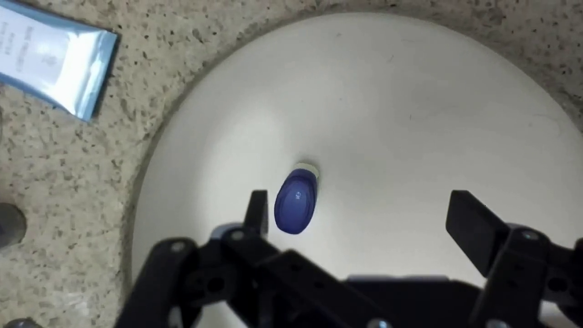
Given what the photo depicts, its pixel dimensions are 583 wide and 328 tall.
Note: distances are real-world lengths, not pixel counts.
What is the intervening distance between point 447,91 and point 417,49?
0.105 feet

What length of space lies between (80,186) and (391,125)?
0.658 feet

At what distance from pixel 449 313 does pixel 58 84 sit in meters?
0.221

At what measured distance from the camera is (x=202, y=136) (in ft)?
0.712

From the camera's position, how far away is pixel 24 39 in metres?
0.185

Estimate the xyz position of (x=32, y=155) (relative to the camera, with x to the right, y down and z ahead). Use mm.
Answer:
(-166, -6, 212)

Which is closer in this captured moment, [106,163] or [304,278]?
[304,278]

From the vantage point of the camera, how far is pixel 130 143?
0.208 meters

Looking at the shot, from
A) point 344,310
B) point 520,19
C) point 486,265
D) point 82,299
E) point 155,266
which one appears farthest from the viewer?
point 82,299

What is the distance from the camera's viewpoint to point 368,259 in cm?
22.7

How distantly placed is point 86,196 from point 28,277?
73 millimetres

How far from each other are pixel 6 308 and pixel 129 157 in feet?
0.467

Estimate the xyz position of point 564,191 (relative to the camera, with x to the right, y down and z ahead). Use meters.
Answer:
(0.166, 0.016, 0.206)

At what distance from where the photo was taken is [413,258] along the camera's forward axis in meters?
0.224

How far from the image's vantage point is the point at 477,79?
0.200m

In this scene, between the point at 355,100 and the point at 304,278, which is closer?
the point at 304,278

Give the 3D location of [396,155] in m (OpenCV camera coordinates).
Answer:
(0.065, -0.006, 0.214)

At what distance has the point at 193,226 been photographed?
0.756 feet

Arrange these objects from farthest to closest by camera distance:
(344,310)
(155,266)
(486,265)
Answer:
(486,265) → (155,266) → (344,310)

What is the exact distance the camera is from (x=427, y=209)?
0.220m

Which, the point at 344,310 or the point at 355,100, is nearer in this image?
the point at 344,310

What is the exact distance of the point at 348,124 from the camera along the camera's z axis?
210 mm

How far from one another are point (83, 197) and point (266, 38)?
153 millimetres
